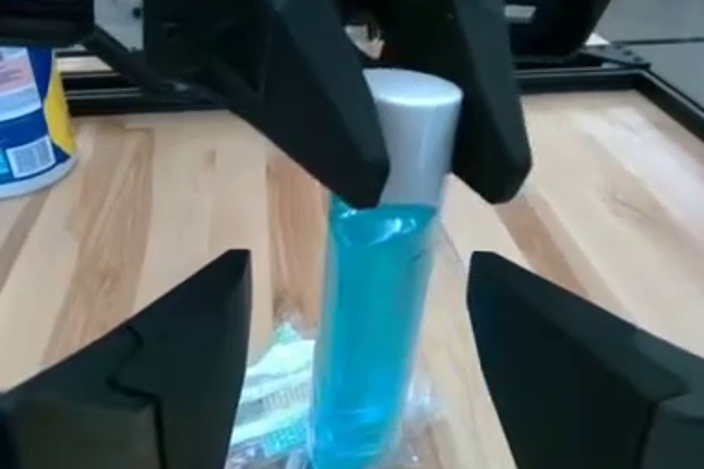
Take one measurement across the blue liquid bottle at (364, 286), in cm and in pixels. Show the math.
True size ≈ 2.0 cm
Edges: (326, 279), (424, 297)
Apparent size = √((424 - 326)² + (297 - 279)²) = 100 px
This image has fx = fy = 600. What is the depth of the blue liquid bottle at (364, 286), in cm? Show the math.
Depth = focal length × true size / apparent size = 600 × 2.0 / 100 = 12.0 cm
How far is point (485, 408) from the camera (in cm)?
31.6
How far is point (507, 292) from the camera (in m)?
0.086
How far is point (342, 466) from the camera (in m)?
0.133
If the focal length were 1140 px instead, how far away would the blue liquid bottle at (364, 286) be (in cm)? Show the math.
Depth = focal length × true size / apparent size = 1140 × 2.0 / 100 = 22.8 cm
